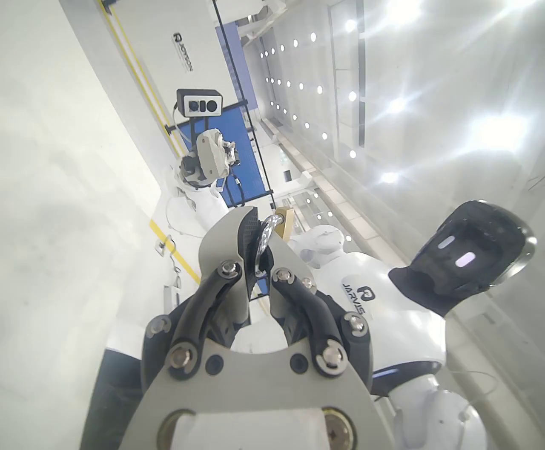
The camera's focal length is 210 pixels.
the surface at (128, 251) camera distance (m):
0.47
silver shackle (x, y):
(265, 239)
